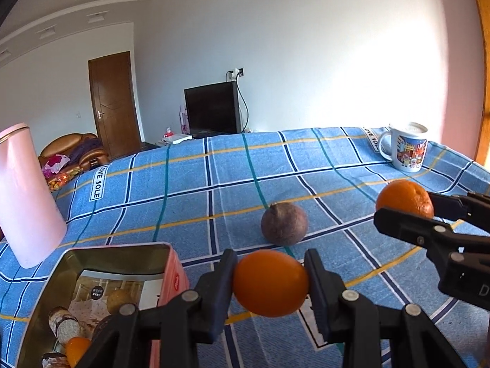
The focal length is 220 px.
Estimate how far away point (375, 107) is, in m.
1.009
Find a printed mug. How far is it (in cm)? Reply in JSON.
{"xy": [408, 136], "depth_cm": 35.3}
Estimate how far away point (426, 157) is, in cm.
40.7
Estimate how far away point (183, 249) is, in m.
0.227
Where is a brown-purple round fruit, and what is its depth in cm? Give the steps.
Location: (285, 220)
Edge pixels: (261, 224), (308, 224)
Size in pixels = 308 - 261 = 47 px
Actual size ≈ 4.8 cm
Depth = focal length * actual size / size in pixels = 220 * 4.8 / 47 = 22.5 cm
